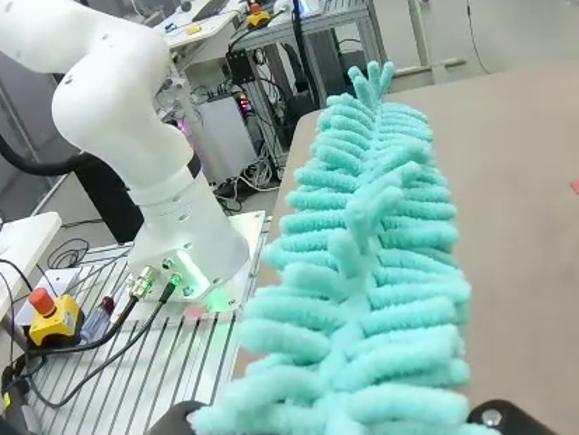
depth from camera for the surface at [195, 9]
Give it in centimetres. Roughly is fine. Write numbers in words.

two hundred fifty-three centimetres

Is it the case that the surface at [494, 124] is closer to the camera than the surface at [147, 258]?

yep

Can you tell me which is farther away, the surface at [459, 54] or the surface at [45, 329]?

the surface at [459, 54]

